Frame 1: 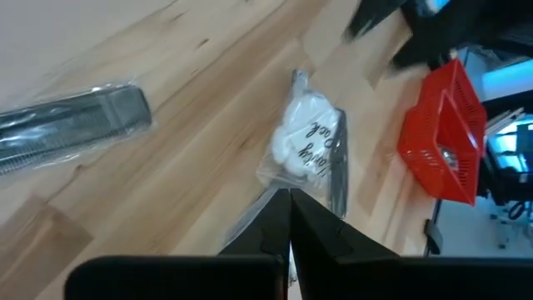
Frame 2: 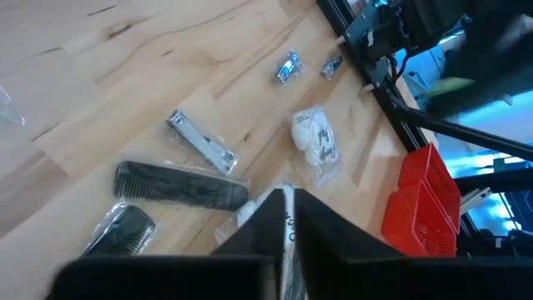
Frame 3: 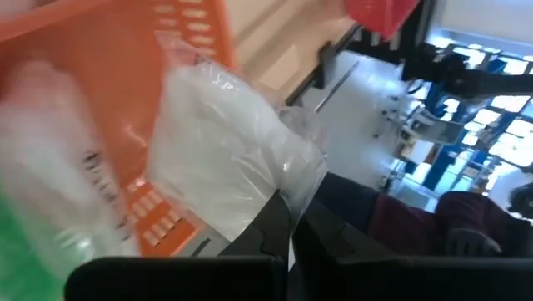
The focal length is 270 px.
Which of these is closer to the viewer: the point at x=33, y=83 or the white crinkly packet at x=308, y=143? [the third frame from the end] The point at x=33, y=83
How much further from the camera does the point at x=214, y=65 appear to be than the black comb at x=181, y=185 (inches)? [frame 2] 2.3 inches
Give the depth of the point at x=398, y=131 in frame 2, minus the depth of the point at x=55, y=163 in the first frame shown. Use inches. 16.4 inches
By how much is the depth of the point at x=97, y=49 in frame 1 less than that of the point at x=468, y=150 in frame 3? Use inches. 152.4 inches
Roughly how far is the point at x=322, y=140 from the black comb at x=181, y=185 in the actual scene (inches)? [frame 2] 7.6 inches
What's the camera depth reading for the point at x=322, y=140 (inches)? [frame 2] 14.0 inches
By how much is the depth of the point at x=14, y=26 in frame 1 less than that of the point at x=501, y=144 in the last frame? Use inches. 148.1 inches
